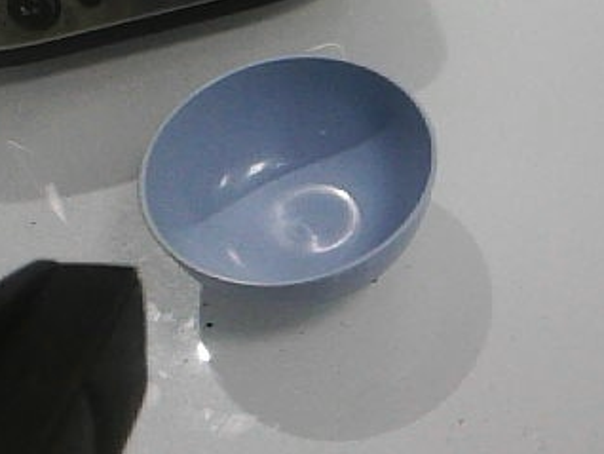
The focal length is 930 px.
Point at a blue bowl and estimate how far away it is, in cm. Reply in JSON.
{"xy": [287, 177], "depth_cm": 47.4}
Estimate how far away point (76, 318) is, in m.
0.10
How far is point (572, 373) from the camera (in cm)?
40.5
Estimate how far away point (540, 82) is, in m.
0.52
